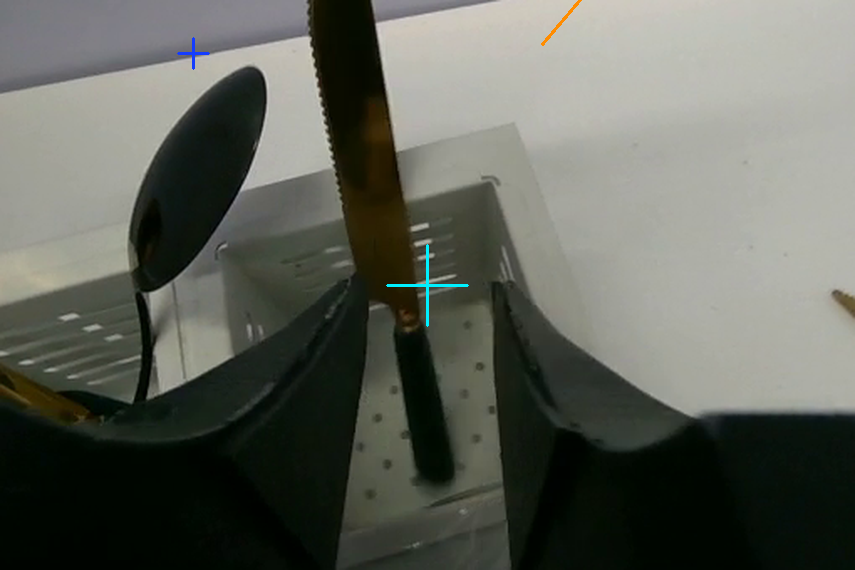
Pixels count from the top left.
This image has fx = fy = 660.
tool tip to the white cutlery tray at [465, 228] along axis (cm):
3.8
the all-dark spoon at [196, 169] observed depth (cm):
12.9
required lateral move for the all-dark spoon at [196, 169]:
left
